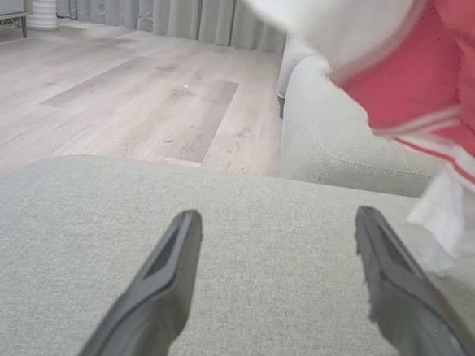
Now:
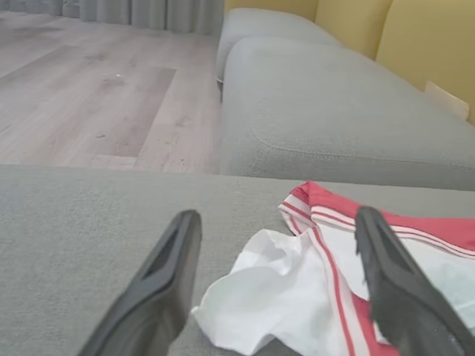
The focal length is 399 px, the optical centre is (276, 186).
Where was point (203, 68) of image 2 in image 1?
[264, 84]
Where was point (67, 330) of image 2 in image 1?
hidden
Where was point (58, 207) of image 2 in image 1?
[162, 194]
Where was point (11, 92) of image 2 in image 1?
[91, 96]
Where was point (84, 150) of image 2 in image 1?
[154, 153]
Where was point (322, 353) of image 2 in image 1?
hidden
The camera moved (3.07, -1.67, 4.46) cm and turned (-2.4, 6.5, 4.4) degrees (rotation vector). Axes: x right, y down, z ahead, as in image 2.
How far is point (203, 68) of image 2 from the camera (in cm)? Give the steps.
Match in image 1: (264, 84)
Lens distortion: small
With the camera's turn undone = (264, 84) rotated by (2.4, -6.5, -4.4) degrees = (209, 68)
Shift in x = 209 - 203 = 6 px, too small to triangulate
Estimated depth ≈ 239.0 cm
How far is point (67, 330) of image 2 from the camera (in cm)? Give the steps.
Match in image 1: hidden, so can't triangulate
Estimated depth ≈ 23.8 cm
